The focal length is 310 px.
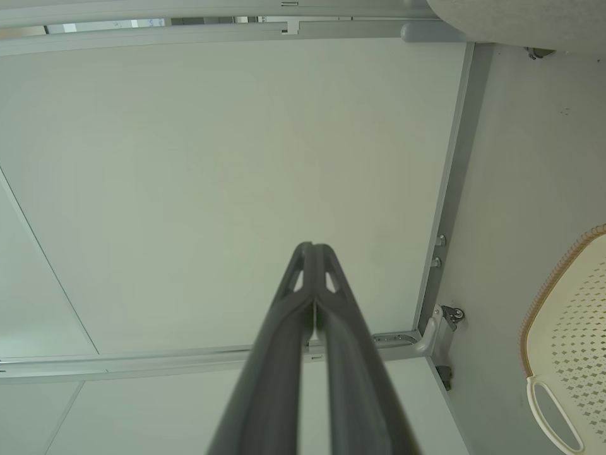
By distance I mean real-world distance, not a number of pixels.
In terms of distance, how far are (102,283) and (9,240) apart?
0.28m

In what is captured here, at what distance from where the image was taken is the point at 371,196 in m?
0.87

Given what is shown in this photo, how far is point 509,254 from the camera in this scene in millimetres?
710

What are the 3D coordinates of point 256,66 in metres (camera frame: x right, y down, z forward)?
(-0.105, -0.365, 0.698)

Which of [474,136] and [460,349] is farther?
[460,349]

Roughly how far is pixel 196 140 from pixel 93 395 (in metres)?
0.86

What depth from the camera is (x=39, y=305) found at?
98.2 centimetres

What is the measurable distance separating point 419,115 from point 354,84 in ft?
0.61

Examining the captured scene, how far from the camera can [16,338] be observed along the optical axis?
1.04 meters

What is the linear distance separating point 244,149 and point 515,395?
88.1 cm

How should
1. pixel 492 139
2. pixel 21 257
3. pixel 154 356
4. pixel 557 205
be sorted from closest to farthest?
pixel 557 205 < pixel 492 139 < pixel 21 257 < pixel 154 356

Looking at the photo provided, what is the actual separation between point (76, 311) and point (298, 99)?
38.45 inches

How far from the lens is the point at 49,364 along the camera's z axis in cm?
106.8

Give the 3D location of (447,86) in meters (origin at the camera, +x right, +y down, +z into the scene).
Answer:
(0.351, -0.341, 0.740)

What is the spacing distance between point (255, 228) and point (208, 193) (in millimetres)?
162

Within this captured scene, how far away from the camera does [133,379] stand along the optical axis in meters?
1.00

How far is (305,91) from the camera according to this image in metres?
0.73

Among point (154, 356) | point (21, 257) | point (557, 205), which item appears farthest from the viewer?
point (154, 356)

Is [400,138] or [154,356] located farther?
[154,356]

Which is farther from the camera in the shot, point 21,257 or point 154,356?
point 154,356

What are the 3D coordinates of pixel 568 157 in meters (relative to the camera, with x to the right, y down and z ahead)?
(0.475, -0.126, 0.539)

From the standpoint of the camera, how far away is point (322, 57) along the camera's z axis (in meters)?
0.70

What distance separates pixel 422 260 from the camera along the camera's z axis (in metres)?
0.99
